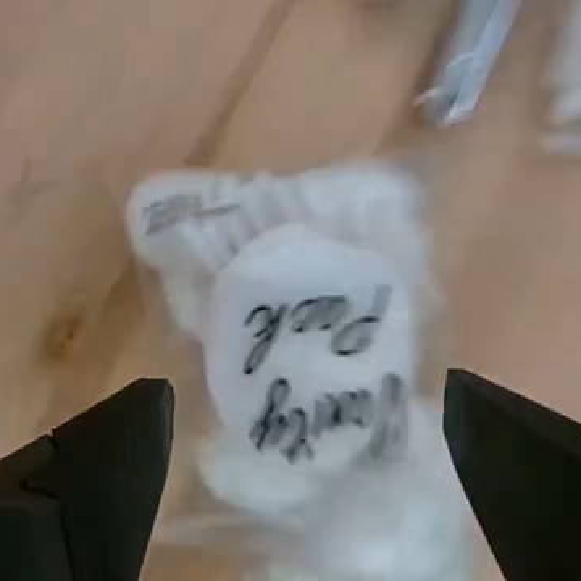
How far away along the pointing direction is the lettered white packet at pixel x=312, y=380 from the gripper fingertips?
Approximately 0.5 in
